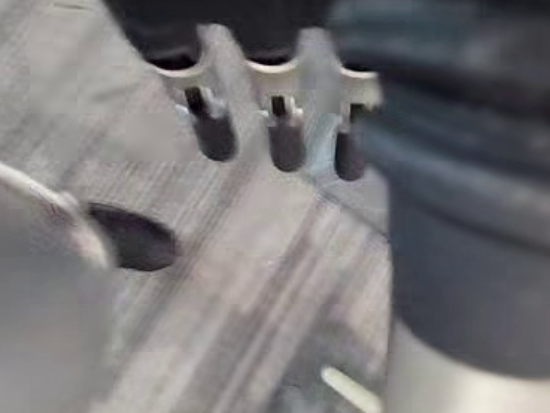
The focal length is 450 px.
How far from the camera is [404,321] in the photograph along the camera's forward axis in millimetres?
96

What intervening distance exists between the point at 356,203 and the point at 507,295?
23.05 inches

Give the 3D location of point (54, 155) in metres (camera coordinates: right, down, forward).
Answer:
(-0.249, -0.056, 0.559)

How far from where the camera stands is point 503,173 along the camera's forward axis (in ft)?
0.216

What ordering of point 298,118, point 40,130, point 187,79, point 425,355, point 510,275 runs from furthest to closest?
point 40,130
point 298,118
point 187,79
point 425,355
point 510,275

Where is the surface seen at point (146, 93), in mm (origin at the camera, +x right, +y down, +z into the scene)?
(-156, -139, 598)

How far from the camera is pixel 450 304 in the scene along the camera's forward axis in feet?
0.272

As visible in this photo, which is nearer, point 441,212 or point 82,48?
point 441,212

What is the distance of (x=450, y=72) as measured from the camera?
0.215ft

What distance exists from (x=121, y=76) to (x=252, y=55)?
545 millimetres

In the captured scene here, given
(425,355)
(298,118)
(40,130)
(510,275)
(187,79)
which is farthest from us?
(40,130)

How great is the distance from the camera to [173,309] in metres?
0.586

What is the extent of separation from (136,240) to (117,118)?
6.38 inches

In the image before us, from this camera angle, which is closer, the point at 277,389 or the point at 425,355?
the point at 425,355

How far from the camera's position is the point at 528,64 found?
59 mm

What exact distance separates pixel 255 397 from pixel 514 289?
59.3cm

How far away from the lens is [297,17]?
0.071 metres

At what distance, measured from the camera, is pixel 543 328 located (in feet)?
0.253

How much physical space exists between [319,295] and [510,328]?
23.03 inches

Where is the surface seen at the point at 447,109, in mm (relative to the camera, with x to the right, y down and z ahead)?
(27, -15, 69)

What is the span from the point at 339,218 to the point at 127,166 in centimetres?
29.7

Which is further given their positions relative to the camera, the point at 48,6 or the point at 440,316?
the point at 48,6

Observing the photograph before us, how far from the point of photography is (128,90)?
59.1 cm
